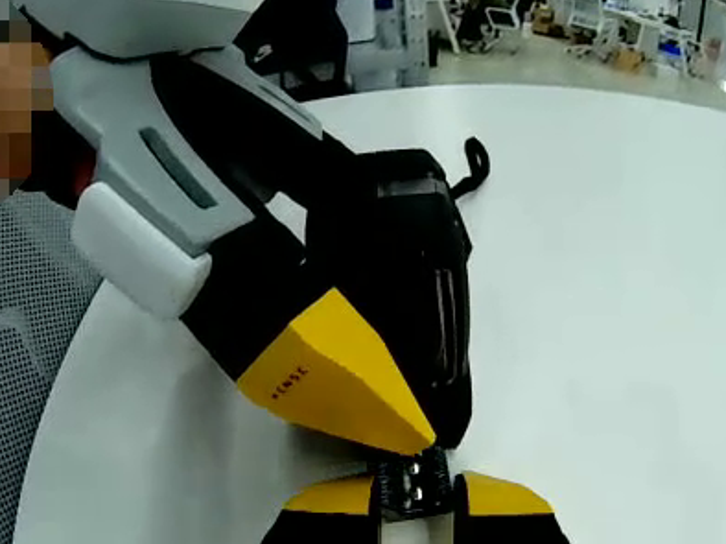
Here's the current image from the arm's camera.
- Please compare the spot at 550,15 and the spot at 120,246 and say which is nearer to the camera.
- The spot at 120,246.
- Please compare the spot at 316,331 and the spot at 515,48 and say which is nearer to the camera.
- The spot at 316,331.
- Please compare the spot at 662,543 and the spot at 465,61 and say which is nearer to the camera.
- The spot at 662,543.
